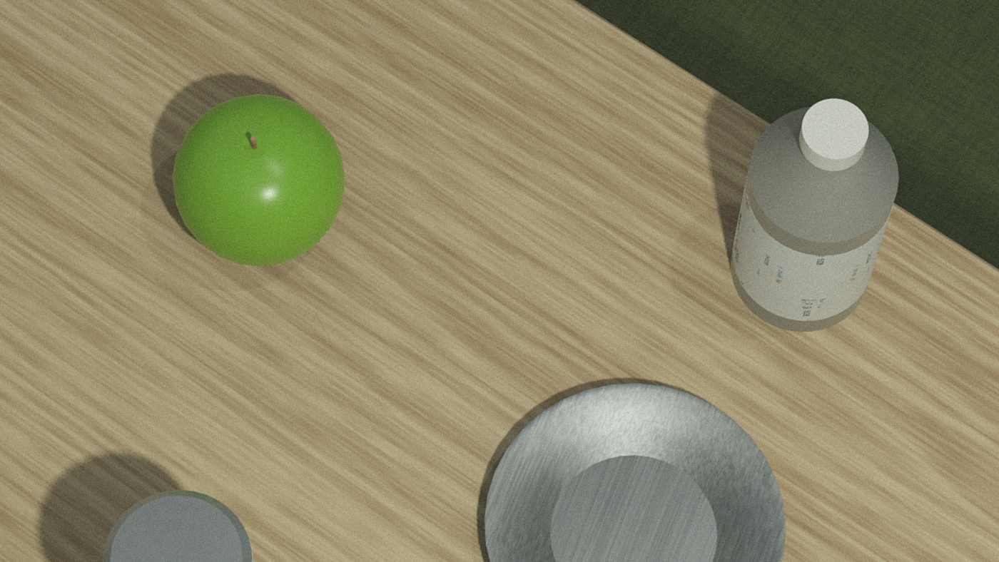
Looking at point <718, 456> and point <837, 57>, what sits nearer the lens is point <718, 456>.
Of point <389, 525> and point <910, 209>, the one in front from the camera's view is point <389, 525>.
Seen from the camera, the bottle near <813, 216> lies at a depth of 4.9 feet.
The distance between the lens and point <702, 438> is 5.2 feet.
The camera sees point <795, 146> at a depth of 4.9 feet.
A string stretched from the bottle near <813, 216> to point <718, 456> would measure 0.5 feet.
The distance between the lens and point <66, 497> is 5.2 feet.
